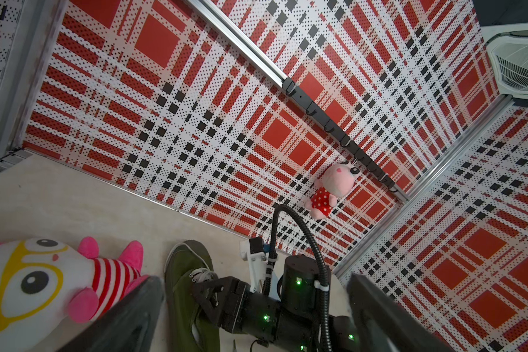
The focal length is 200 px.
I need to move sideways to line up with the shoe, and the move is 9.1 cm left.
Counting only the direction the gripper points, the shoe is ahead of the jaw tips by 10.5 cm.
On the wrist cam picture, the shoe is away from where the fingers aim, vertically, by 26.2 cm down.
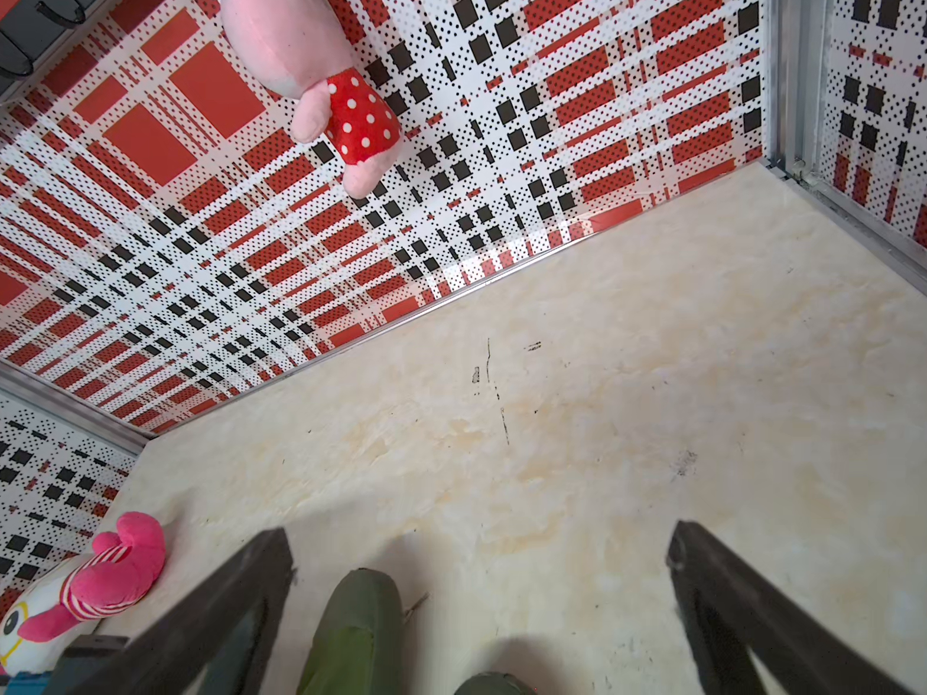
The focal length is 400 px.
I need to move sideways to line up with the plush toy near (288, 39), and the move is 15.6 cm left.
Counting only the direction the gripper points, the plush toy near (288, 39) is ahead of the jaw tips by 32.7 cm.
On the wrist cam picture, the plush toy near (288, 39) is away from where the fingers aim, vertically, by 14.5 cm up.
